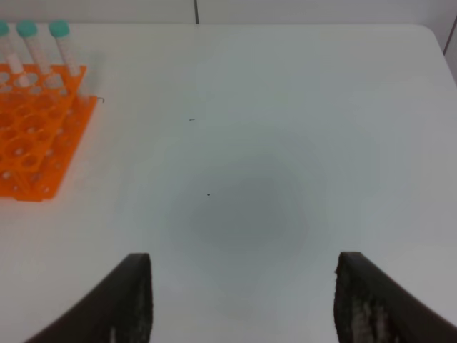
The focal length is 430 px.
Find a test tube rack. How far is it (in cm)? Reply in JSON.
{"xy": [43, 119], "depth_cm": 46.0}
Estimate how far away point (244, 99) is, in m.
0.56
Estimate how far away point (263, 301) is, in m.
0.38
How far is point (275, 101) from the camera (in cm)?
55.9
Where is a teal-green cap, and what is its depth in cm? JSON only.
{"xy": [59, 28], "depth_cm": 47.4}
